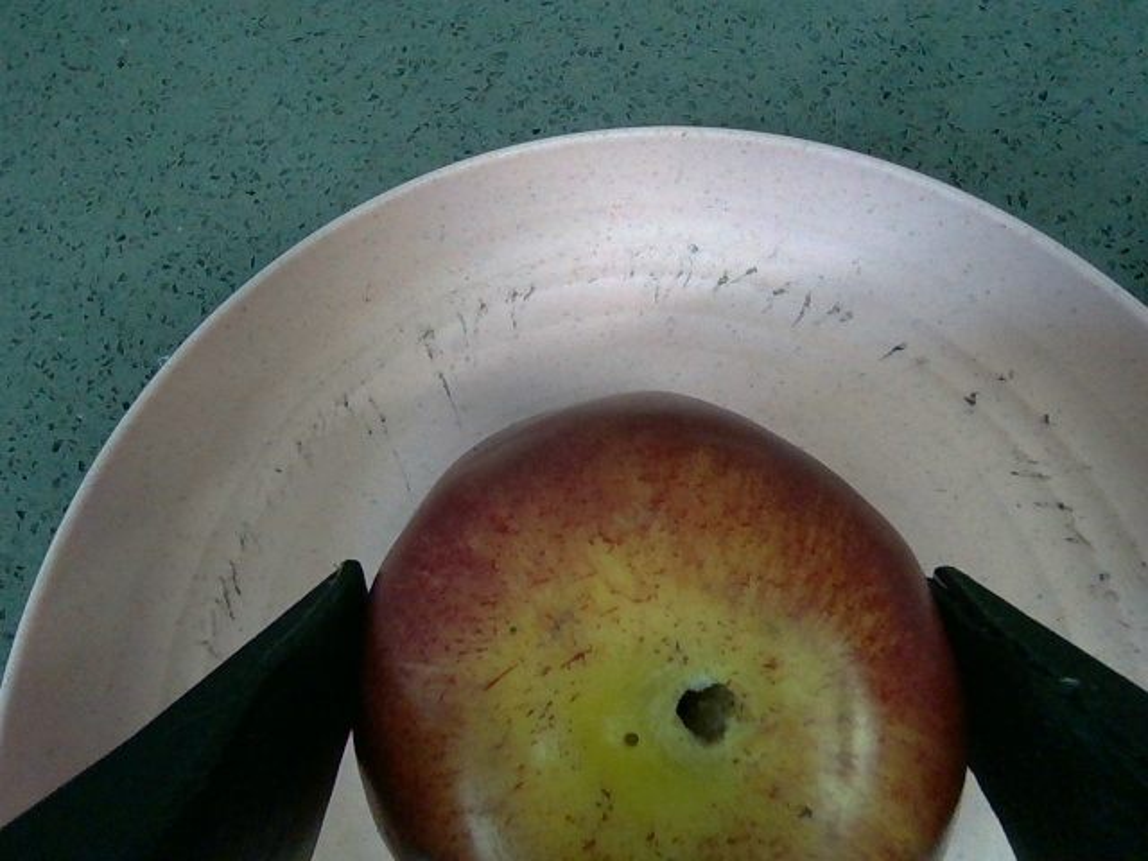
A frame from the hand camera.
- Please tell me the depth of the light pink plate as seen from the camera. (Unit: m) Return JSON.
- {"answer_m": 0.146}
